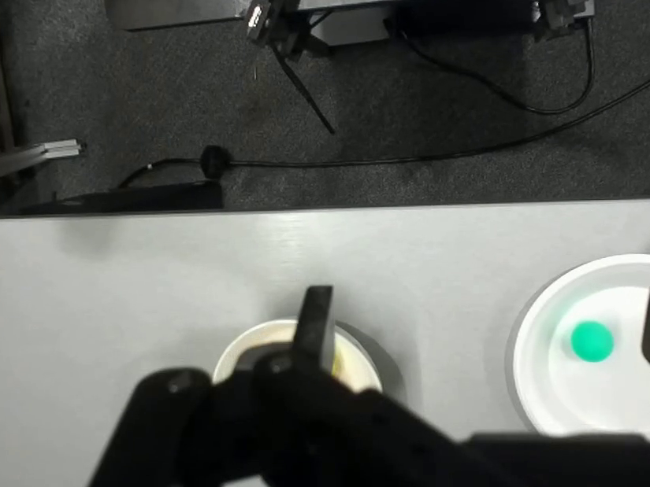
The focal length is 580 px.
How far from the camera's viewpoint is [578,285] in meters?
0.54

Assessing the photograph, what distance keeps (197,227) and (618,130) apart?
3.125 feet

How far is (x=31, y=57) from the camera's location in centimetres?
151.2

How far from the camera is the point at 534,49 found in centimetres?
119.0

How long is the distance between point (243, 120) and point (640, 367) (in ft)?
3.49

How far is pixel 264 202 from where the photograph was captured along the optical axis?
141.6 cm

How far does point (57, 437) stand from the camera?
2.476 ft

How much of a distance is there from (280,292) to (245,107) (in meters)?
0.85

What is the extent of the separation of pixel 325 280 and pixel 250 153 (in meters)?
0.84

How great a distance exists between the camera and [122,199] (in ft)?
3.96

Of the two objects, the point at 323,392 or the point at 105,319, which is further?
the point at 105,319

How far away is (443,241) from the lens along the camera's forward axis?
1.894 ft

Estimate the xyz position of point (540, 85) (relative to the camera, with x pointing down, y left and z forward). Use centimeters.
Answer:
(-34.0, -46.3, 120.0)

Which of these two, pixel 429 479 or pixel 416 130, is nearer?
pixel 429 479

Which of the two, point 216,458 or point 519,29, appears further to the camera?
point 519,29

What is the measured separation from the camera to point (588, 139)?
1.20 m

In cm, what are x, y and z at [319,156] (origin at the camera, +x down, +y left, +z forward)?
(-20.3, 1.1, 135.7)

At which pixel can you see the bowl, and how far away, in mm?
(363,364), 606 mm
